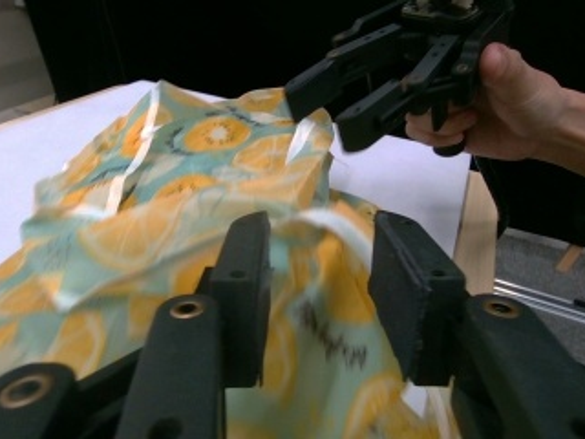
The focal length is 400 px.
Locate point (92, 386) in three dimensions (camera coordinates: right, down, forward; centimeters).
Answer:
(-3.1, 2.6, 5.9)

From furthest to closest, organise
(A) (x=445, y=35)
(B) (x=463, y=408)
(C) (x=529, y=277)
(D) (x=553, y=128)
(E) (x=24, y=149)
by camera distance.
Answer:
1. (C) (x=529, y=277)
2. (E) (x=24, y=149)
3. (D) (x=553, y=128)
4. (A) (x=445, y=35)
5. (B) (x=463, y=408)

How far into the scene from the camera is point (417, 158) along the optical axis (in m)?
0.486

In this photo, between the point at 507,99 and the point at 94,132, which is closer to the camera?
the point at 507,99

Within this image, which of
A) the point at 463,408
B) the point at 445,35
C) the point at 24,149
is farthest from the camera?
the point at 24,149

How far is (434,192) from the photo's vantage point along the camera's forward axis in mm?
421

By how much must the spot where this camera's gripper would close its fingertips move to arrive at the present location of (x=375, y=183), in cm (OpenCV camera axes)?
(8.1, -4.4, 31.2)

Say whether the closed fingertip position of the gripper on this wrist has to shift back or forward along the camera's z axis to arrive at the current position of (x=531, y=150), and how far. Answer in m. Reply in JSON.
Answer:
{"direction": "forward", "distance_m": 0.198}

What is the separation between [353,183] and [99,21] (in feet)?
4.099

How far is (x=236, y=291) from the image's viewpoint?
2.85 inches

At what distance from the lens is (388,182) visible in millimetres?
432

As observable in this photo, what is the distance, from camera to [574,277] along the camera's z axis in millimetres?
1350

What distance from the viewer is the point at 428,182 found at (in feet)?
1.441

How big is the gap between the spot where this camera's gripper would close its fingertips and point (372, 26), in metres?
0.209

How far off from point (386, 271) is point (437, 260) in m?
0.015

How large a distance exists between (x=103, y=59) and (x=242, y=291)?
152.3cm

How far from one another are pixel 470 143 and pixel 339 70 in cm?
13.1

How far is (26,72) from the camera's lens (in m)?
1.578

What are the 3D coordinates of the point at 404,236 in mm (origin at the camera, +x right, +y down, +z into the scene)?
(26, 4, 92)

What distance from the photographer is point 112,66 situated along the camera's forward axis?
1370 millimetres

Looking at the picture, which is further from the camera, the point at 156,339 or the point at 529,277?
the point at 529,277

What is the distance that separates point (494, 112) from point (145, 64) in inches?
57.20

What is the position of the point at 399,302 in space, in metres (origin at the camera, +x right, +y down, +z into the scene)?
(0.023, 0.018, 0.085)

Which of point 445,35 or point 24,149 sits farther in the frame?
point 24,149

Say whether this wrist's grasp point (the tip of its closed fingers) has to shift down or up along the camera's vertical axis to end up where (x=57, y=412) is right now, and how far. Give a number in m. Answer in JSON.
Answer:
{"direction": "down", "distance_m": 0.018}

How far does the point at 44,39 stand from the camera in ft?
3.827

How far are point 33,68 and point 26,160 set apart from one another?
5.110 feet
